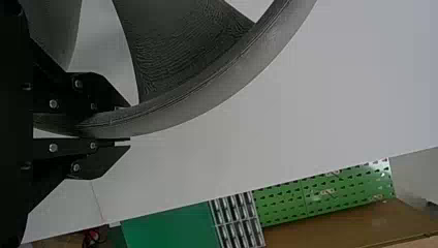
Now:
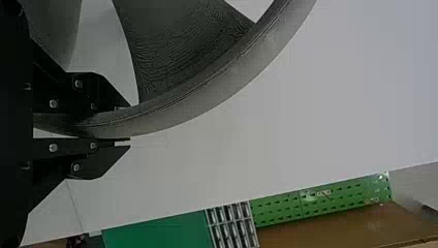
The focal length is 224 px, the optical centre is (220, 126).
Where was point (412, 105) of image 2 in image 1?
[390, 101]
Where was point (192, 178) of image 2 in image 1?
[198, 171]
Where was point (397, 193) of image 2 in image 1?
[400, 189]
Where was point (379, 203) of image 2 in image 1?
[383, 200]
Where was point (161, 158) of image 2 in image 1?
[171, 155]
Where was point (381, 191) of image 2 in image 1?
[384, 188]
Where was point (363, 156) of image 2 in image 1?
[349, 147]
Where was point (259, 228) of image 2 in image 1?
[265, 228]
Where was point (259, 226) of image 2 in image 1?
[265, 226]
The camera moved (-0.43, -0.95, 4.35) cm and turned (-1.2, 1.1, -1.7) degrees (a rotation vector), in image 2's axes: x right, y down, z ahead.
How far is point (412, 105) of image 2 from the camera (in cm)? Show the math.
Match in image 1: (390, 101)
Lens distortion: small
Corrected for the turn = (390, 101) rotated by (1.2, -1.1, 1.7) degrees = (384, 102)
Disparity in x = 384 - 412 = -28 px
Pixels from centre = 384 - 220 = 164 px
Depth = (focal length * move right - pixels from centre * move ahead) / disparity = (224 * (-0.43) - 164 * 4.35) / (-28) = (-96.32 - 713.4) / (-28) = -809.72 / (-28) = 28.9 cm
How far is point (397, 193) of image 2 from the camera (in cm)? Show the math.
Match in image 1: (400, 189)
Lens distortion: small
Corrected for the turn = (400, 189) rotated by (1.2, -1.1, 1.7) degrees = (390, 188)
Disparity in x = 390 - 397 = -7 px, too small to triangulate
Depth by eye: about 132.1 cm
